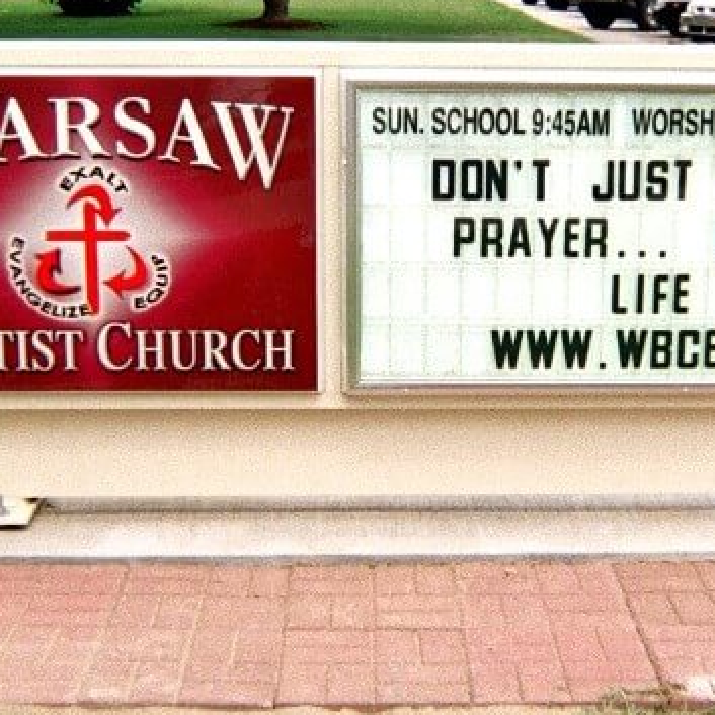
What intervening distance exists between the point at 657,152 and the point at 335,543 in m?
1.69

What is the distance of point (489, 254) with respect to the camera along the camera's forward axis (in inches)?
209

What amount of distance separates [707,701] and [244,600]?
4.85 ft

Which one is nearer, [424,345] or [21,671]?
[21,671]

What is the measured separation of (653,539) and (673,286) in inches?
34.2

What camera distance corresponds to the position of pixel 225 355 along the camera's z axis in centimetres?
535

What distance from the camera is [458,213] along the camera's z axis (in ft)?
17.4

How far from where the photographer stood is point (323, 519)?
18.5 ft

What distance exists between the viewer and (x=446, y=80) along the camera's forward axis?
16.8 feet

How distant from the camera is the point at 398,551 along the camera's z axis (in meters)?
5.34

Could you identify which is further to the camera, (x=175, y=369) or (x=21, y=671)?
(x=175, y=369)

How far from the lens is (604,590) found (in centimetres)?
505

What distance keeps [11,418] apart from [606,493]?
2.08m

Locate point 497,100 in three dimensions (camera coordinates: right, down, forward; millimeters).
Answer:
(457, -842, 5183)

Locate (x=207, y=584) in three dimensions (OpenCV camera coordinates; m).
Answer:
(-0.47, 0.72, 5.13)

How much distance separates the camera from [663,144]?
17.2 ft

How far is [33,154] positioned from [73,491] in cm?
119

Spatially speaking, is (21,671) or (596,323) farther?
(596,323)

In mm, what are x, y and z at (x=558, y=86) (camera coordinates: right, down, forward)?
(651, -883, 5136)

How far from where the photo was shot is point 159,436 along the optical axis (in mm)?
5543

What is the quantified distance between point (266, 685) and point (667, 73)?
7.67 ft
